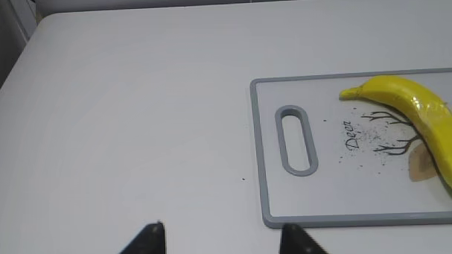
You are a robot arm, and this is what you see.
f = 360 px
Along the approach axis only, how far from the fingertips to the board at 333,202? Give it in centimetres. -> 23.8 centimetres.
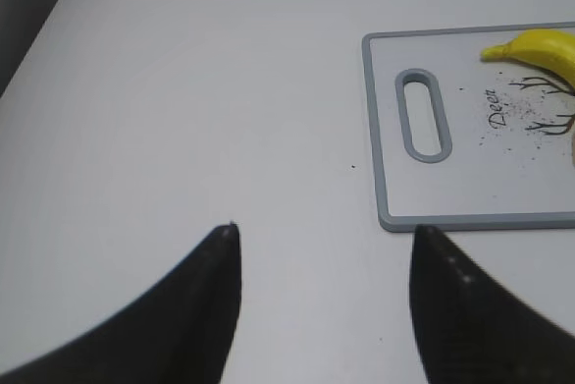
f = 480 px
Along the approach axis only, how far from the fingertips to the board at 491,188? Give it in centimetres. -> 24.4 centimetres.
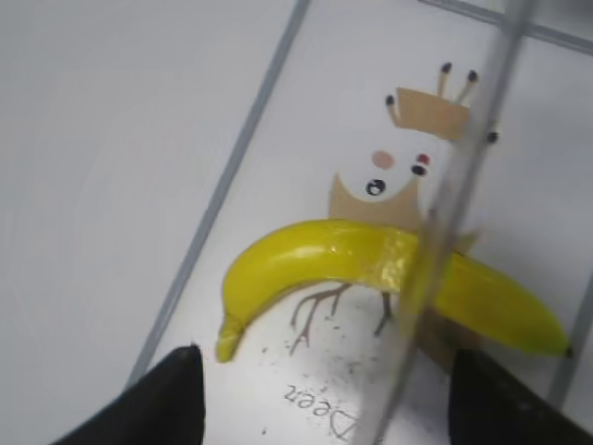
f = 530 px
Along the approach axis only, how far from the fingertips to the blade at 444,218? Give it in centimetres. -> 19.1 centimetres.
